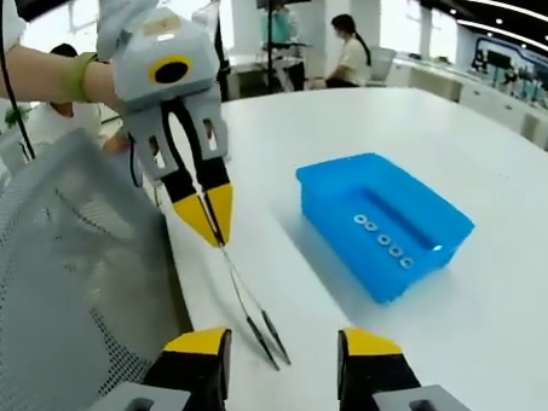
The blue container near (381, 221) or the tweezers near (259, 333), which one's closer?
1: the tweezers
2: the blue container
1: the tweezers
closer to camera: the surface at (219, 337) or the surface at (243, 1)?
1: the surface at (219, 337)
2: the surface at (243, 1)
1: the surface at (219, 337)
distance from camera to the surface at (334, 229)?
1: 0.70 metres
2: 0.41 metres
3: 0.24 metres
3: 0.24 metres
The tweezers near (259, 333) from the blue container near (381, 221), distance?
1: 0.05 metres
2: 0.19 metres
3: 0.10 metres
2: 0.19 metres
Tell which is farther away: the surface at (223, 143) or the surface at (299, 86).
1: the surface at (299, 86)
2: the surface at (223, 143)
1: the surface at (299, 86)
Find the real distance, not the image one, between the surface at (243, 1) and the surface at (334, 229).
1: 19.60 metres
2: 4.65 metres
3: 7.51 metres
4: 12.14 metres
2: 4.65 metres
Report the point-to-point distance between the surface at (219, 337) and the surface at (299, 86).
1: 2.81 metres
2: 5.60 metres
1: 2.81 metres
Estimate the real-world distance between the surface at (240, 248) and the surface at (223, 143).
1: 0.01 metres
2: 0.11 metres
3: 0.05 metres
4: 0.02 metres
2: 0.11 metres
